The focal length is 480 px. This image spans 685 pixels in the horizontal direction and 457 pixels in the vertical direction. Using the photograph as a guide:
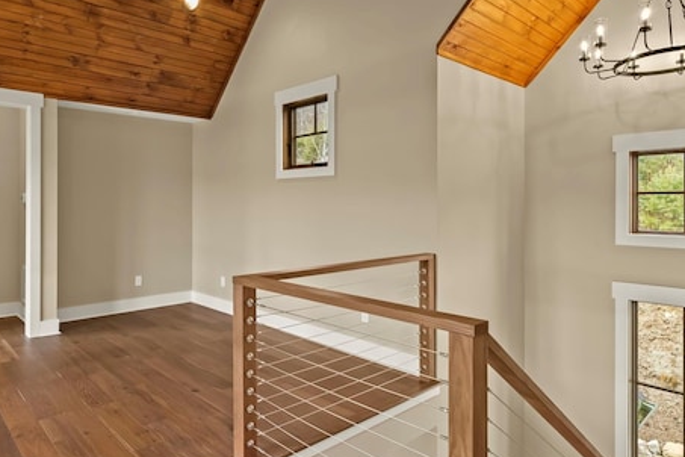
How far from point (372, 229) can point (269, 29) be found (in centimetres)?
253

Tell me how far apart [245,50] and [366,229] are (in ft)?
8.91

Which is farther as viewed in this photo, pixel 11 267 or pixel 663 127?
pixel 11 267

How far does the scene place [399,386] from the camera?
3680 millimetres

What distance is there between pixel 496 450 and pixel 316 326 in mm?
2042

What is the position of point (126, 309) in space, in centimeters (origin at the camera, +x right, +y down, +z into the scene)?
(-263, 98, 571)

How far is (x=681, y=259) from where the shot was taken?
4.30 meters

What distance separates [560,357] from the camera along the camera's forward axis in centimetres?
495

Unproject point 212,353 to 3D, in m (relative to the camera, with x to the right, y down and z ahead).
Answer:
(-1.17, 1.12, 4.29)

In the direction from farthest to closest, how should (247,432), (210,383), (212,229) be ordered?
(212,229), (210,383), (247,432)

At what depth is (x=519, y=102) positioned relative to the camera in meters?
4.96

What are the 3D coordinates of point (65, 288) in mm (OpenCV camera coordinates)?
(-3120, 673, 5253)

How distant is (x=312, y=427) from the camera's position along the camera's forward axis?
2.89 metres

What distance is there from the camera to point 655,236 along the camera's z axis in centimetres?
440

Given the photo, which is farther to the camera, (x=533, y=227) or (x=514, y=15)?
(x=533, y=227)

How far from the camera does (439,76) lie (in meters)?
3.78

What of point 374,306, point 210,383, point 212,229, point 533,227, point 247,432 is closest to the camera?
point 374,306

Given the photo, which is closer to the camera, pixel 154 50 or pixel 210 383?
pixel 210 383

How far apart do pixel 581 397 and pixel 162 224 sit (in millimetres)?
5003

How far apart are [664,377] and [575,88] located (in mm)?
2756

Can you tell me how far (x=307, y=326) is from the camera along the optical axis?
15.8ft

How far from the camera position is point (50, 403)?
313 centimetres

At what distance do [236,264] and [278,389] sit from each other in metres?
2.40
